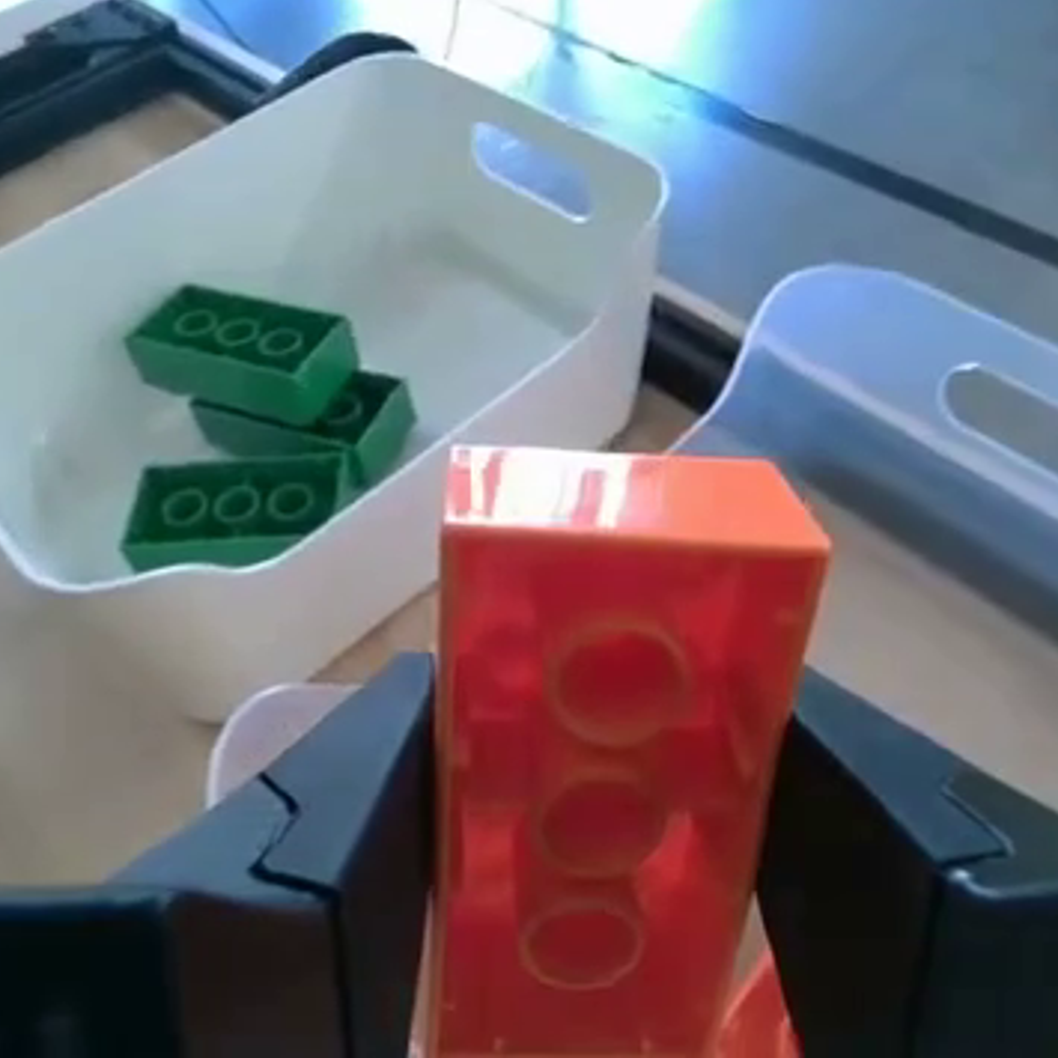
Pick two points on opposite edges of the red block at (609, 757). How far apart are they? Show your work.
True size ≈ 3.0 cm
Endpoints: (434, 748), (776, 766)
Size in the image = sqrt((776 - 434)^2 + (766 - 748)^2) = 342 px
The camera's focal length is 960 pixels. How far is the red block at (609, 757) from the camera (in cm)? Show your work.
Distance from the camera = focal length * true size / size in the image = 960 * 3.0 / 342 = 8.4 cm
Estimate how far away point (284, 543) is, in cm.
27.3
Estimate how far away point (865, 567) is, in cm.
28.1
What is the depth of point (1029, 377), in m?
0.218
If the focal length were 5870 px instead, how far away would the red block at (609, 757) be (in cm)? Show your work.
Distance from the camera = focal length * true size / size in the image = 5870 * 3.0 / 342 = 51.5 cm
